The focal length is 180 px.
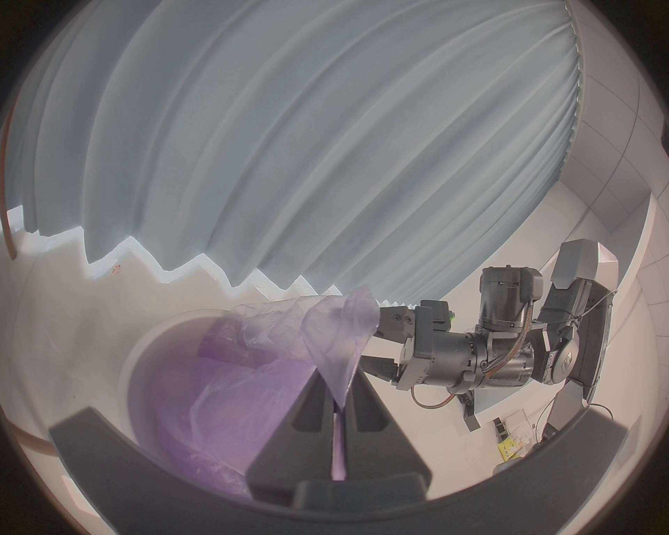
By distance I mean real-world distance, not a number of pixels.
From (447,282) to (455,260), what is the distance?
0.47 metres

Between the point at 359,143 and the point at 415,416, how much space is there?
109.2 cm

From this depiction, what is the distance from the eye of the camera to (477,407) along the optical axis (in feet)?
3.05

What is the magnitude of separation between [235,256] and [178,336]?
32.3 centimetres

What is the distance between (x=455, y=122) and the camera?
1.392ft

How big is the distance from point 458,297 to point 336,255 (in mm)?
1980

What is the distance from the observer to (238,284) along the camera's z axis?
19.51 inches

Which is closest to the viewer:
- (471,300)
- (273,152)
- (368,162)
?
(273,152)

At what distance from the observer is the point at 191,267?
44.0 centimetres

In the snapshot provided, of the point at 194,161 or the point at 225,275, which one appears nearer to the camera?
the point at 194,161

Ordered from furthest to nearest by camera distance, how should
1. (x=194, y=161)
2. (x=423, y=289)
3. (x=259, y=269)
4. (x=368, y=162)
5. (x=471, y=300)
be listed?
(x=471, y=300), (x=423, y=289), (x=259, y=269), (x=368, y=162), (x=194, y=161)

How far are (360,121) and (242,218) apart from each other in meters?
0.34

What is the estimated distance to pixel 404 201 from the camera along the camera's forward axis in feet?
1.85

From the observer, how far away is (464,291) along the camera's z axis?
6.163 ft

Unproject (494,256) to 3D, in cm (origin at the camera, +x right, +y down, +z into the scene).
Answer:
(193.4, -13.5, 172.5)

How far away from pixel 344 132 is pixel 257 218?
0.27m

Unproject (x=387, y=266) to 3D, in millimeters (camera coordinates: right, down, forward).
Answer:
(255, -5, 854)

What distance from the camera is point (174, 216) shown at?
28.4 cm

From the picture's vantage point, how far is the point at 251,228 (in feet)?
1.37

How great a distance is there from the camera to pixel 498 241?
4.860 ft

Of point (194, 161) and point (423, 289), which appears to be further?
point (423, 289)

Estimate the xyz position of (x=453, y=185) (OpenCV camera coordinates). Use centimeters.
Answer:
(48.5, -33.7, 61.6)

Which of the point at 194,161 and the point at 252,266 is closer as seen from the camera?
the point at 194,161
